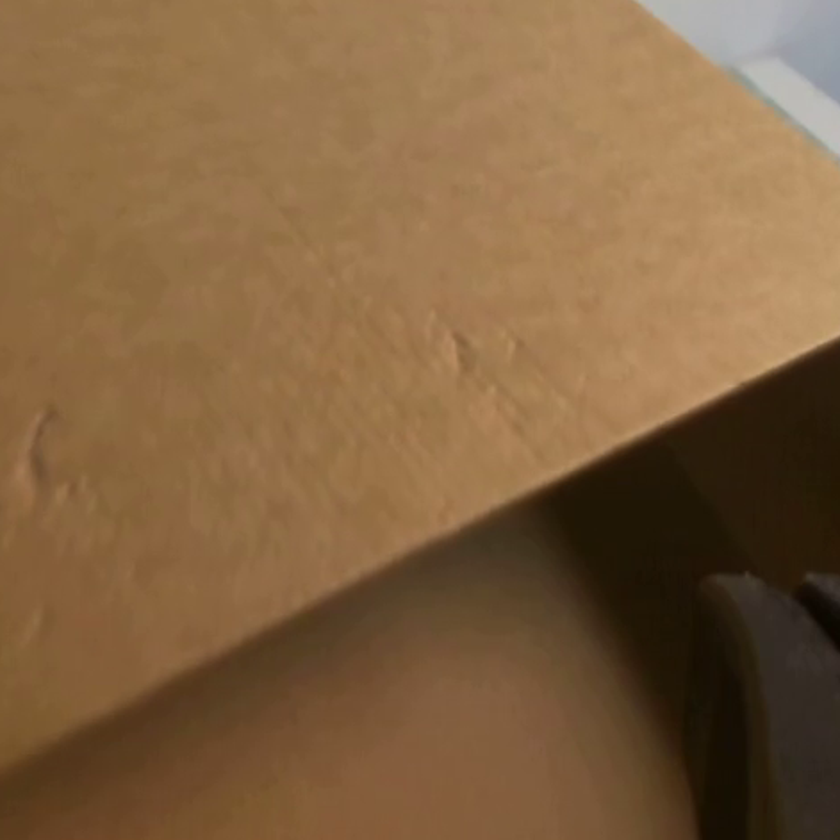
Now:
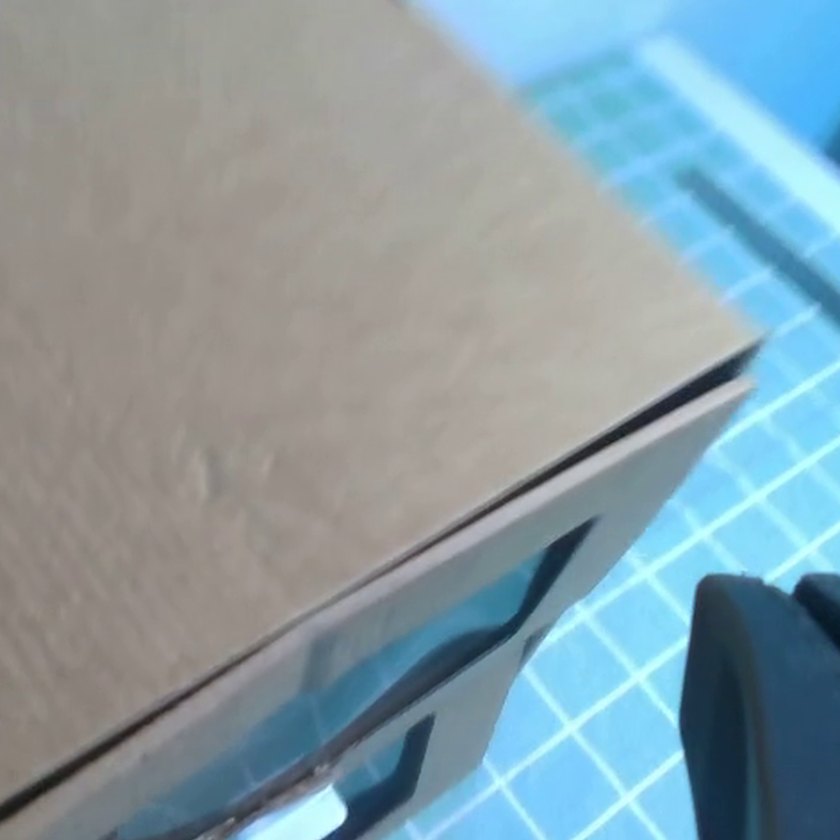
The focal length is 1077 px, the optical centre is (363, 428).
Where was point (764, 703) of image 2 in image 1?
on the gripper
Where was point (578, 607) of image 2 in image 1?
hidden
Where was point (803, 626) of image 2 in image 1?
on the gripper
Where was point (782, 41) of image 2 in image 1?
out of view
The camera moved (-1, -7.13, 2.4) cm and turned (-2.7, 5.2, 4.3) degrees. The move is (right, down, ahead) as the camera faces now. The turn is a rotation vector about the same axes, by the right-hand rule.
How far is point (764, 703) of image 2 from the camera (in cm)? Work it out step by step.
Match in image 1: it moves with the camera, so can't triangulate
Depth ≈ 8.8 cm
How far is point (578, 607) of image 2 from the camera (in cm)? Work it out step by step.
Match in image 1: hidden, so can't triangulate
Depth ≈ 55.1 cm
